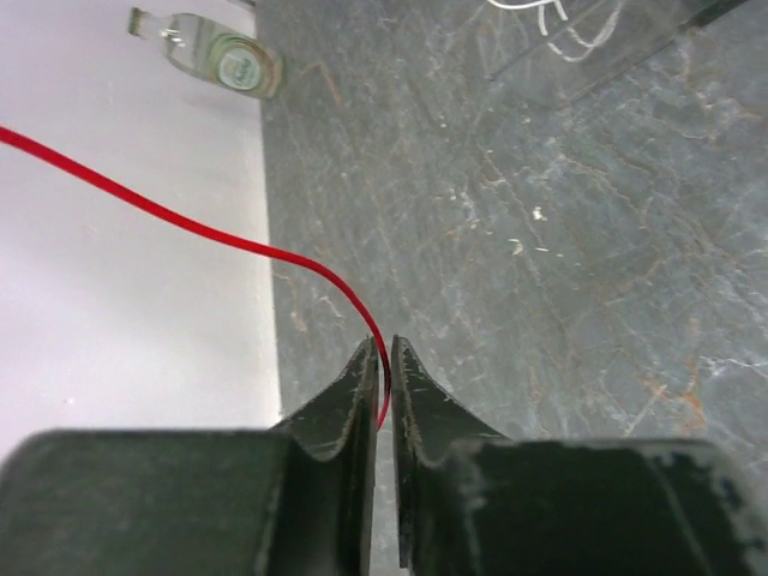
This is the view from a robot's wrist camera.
**Question:** how wide would u say the small bottle seen at (217, 54) is
No need to be exact. Spell it out.
**Answer:** sixty-four millimetres

**Question:** What's the depth to the small bottle seen at (217, 54)? No need to be exact. Spell it out.
**Answer:** five hundred twenty-nine millimetres

